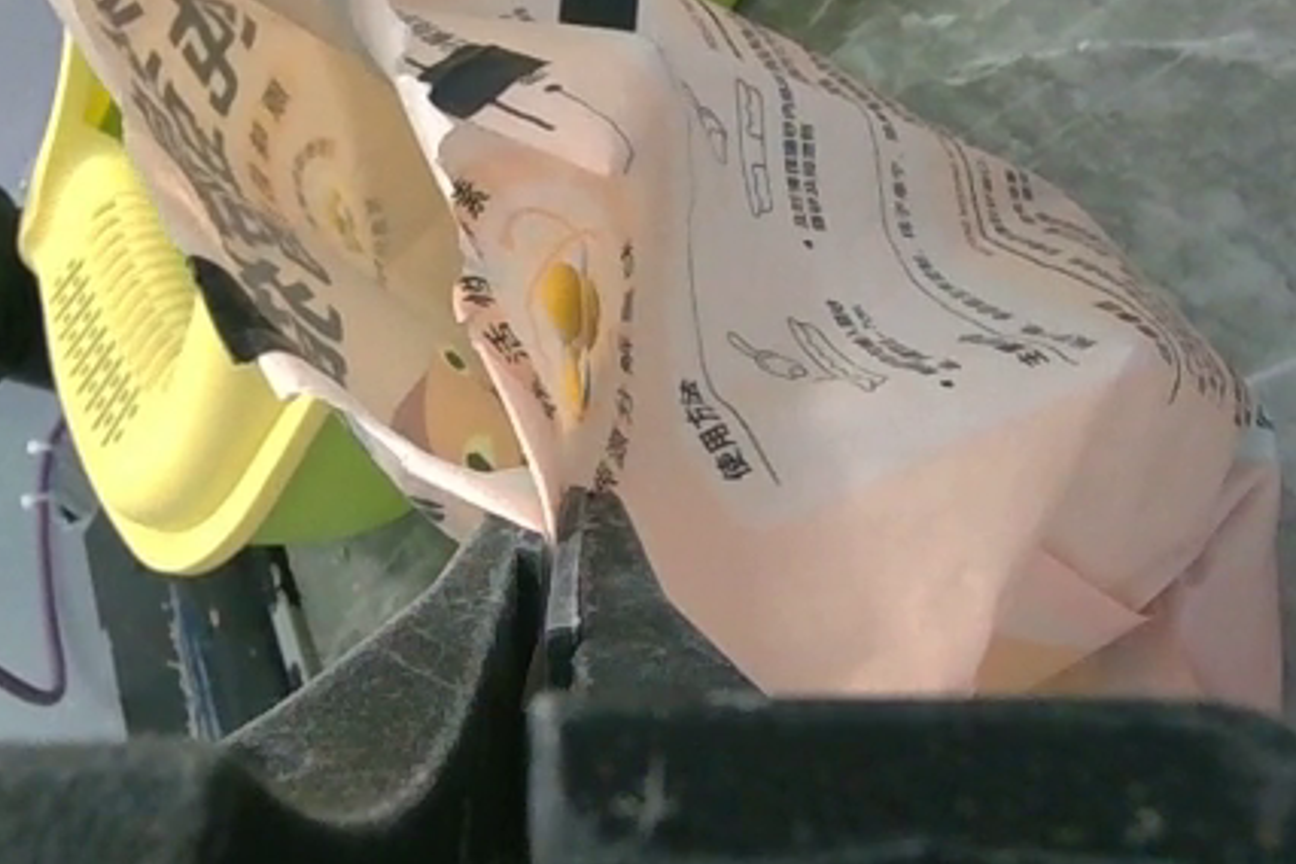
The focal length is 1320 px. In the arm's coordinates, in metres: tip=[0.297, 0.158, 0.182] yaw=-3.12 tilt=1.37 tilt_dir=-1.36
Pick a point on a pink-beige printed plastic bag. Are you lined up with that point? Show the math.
Pink-beige printed plastic bag: pixel (807, 330)
Spot straight below the gripper: (688, 548)
Offset right in the image ≈ 0.008 m
Offset up in the image ≈ 0.034 m
Image right, in the arm's axes = (cos(yaw), sin(yaw)) = (cos(-3.12), sin(-3.12)) = (-1.000, -0.022)
Image up, in the arm's axes = (-sin(yaw), cos(yaw)) = (0.022, -1.000)
Move = offset right · image right + offset up · image up = 0.008 · (-1.000, -0.022) + 0.034 · (0.022, -1.000) = (-0.007, -0.034) m
New position = tip + move = (0.297, 0.158) + (-0.007, -0.034) = (0.290, 0.124) m
Length of the move = √((-0.007)² + (-0.034)²) = 0.035 m
Lined up (within 0.02 m)? 0.035 ≥ 0.02, so no
